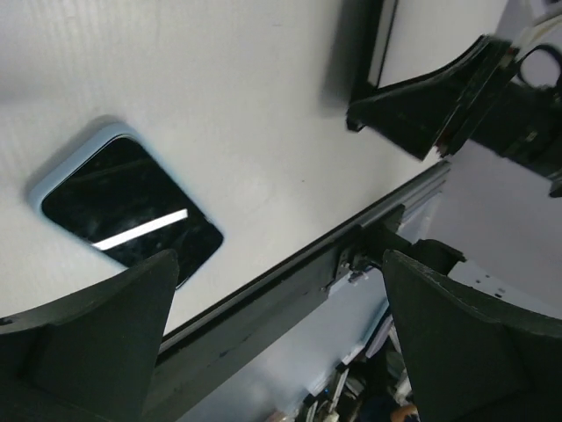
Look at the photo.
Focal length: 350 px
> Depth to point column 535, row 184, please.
66.3 cm.
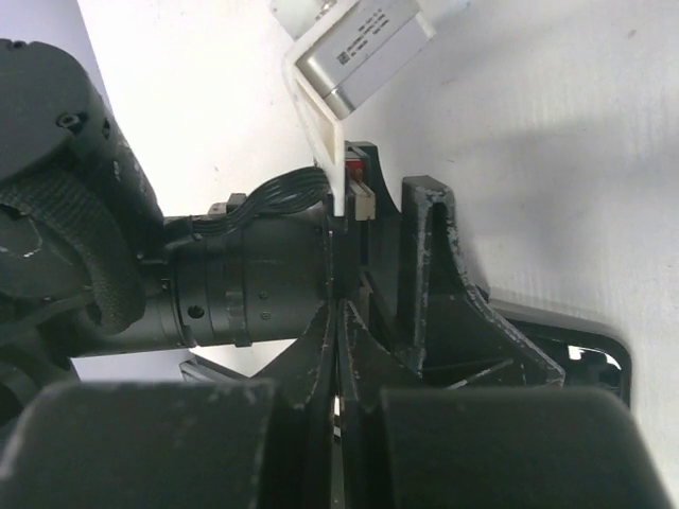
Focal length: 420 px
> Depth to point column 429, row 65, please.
23.4 cm.
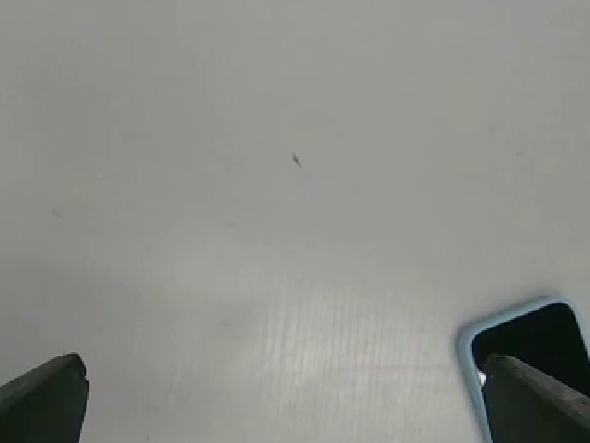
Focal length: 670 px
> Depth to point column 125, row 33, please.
36.0 cm.
